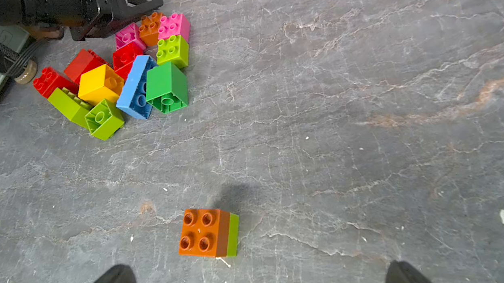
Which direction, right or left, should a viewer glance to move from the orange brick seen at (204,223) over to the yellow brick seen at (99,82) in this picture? Left.
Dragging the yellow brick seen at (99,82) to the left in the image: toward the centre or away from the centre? Away from the centre.
